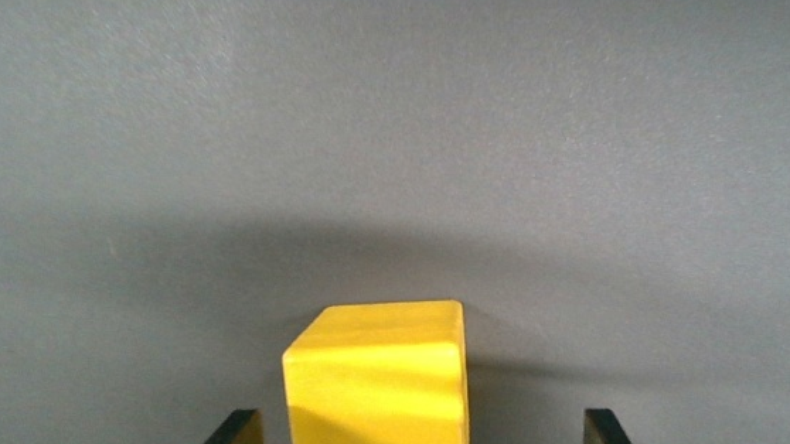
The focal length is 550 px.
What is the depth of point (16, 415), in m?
0.208
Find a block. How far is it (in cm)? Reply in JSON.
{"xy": [377, 371], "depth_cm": 14.8}
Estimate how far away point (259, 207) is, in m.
0.196
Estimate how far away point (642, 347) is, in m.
0.201
